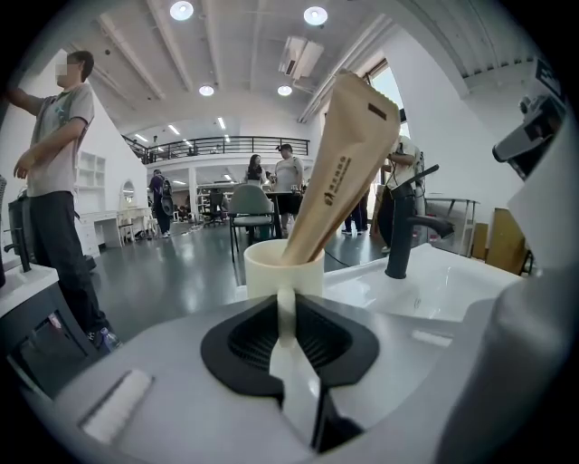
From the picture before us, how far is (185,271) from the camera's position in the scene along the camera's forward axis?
116.9 cm

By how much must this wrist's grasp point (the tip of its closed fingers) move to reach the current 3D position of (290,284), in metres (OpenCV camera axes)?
(-0.005, -0.007, 0.003)

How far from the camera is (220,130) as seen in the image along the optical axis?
4958 mm

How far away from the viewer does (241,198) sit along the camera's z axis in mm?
1217

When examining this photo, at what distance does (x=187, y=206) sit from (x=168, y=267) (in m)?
5.143

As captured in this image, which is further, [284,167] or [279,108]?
[279,108]

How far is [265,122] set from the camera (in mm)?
5289

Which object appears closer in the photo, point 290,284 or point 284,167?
point 290,284

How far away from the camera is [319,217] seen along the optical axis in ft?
0.338

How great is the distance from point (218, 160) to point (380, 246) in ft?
20.024

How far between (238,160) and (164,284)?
5537 millimetres

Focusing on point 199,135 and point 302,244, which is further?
point 199,135

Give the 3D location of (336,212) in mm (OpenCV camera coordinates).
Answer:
(38, -13, 100)

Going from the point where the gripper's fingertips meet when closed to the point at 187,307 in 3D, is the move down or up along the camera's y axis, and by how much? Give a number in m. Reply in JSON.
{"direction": "down", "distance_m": 0.448}

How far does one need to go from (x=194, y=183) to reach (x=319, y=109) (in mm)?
6121

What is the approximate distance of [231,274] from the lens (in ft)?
3.840

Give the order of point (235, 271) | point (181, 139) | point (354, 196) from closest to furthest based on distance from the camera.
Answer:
point (354, 196)
point (235, 271)
point (181, 139)

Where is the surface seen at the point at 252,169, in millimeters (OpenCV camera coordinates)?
(-634, -1134, 2368)

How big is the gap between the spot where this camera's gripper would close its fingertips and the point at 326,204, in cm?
7.7

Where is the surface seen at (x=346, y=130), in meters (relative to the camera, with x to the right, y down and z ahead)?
(0.043, -0.074, 0.083)

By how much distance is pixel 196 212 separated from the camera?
5022mm

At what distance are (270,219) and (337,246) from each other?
3.530ft

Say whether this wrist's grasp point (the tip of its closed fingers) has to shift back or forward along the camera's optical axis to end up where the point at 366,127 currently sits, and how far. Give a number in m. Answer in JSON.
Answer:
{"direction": "back", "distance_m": 0.033}

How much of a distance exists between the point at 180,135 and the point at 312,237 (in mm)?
7847

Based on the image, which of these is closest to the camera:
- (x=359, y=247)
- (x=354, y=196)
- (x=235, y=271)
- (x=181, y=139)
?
(x=354, y=196)

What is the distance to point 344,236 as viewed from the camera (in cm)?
250.1

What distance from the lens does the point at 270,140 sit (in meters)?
5.584
